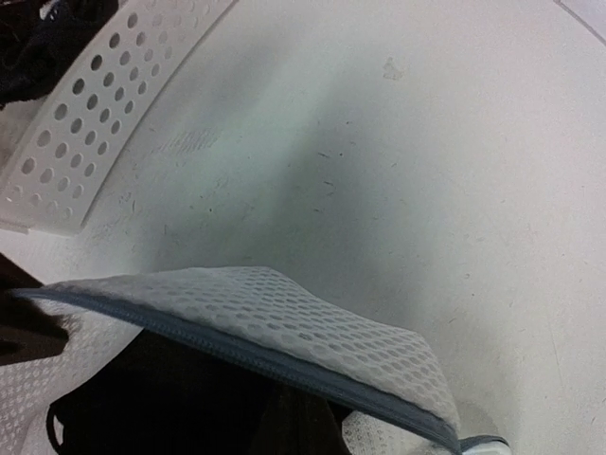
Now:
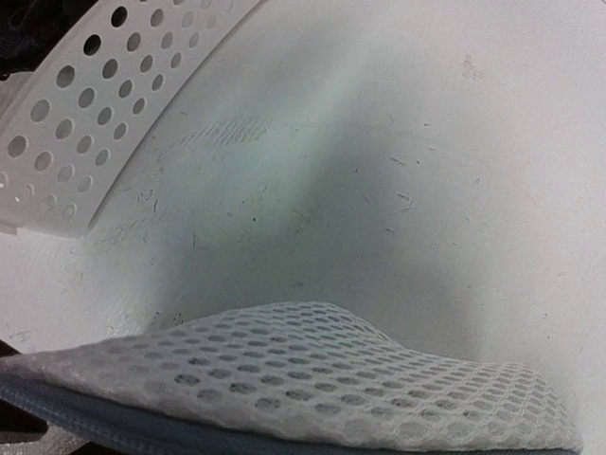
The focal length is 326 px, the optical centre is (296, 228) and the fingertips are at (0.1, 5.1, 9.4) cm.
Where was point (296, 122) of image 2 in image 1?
[241, 130]
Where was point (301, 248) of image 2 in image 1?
[247, 230]
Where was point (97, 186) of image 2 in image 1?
[86, 192]
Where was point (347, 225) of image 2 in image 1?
[283, 209]
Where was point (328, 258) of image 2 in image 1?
[268, 236]
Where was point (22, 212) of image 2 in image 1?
[31, 216]
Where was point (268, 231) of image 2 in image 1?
[221, 219]
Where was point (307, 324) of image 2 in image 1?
[249, 281]
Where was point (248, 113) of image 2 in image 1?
[202, 125]
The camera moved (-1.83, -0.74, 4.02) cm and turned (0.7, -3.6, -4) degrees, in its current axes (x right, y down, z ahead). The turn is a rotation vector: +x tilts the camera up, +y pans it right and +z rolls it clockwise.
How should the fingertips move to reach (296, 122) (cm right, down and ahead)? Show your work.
Match in image 1: (241, 130)
Lens distortion: too large to triangulate
Depth ≈ 15.7 cm
Right of the camera ≈ 0.0 cm
Down from the camera ≈ -5.3 cm
From the fingertips = (right, down, depth) − fingertips = (0.0, -5.3, 15.7) − (0.1, 5.1, 9.4) = (-0.1, -10.4, 6.3) cm
Between the fingers? no
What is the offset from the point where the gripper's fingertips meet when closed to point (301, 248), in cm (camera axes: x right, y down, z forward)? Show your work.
Match in image 1: (247, 230)
Lens distortion: small
With the camera's turn undone = (247, 230) rotated by (-0.7, 3.6, 4) degrees = (268, 231)
Disparity in x = 268 − 301 = -33 px
Pixels from centre = 268 − 296 = -28 px
Depth = (focal length × move right − pixels from centre × move ahead) ÷ disparity = (326 × (-1.83) − (-28) × 4.02) ÷ (-33) = (-596.58 − (-112.56)) ÷ (-33) = -484.02 ÷ (-33) = 14.7 cm
Right of the camera = (x − centre x) × depth ÷ focal length = (301 − 296) × 14.7 ÷ 326 = 0.2 cm
Down from the camera = (y − centre y) × depth ÷ focal length = (248 − 228) × 14.7 ÷ 326 = 0.9 cm
From the fingertips = (right, down, depth) − fingertips = (0.2, 0.9, 14.7) − (0.1, 5.1, 9.4) = (0.1, -4.2, 5.3) cm
Between the fingers? no
